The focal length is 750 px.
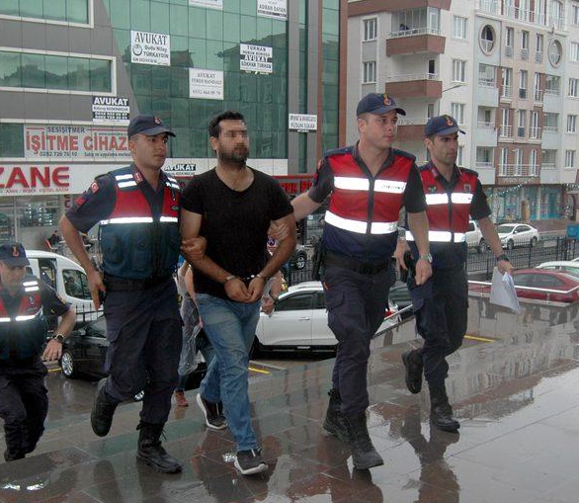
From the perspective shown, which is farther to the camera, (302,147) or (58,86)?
(302,147)

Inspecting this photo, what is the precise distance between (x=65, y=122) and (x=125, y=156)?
3506mm

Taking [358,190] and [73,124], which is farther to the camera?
[73,124]

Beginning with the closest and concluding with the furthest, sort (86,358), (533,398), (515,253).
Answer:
(533,398), (86,358), (515,253)

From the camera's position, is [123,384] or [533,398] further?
[533,398]

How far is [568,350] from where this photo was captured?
7.53 meters

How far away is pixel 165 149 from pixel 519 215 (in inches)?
2258

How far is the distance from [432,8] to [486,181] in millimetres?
13047

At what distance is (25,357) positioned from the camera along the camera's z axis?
5.95 m

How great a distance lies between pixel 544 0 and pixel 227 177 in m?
60.8

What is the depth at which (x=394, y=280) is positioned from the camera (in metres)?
4.73

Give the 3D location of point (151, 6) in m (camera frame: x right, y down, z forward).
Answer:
(-6.63, -11.78, 36.21)

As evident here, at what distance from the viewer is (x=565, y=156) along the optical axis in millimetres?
61871

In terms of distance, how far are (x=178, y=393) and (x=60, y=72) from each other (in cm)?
3012

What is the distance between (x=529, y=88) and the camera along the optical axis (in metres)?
57.1

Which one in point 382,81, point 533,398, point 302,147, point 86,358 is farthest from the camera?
point 382,81

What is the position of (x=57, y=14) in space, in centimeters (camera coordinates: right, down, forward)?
(-1050, -1074, 3405)

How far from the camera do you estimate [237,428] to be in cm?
423

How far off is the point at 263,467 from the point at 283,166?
38518 millimetres

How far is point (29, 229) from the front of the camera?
34.7 meters

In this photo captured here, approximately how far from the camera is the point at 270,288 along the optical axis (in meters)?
4.72

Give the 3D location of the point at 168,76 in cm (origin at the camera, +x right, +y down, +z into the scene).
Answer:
(-598, -863, 3716)

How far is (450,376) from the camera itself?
663cm
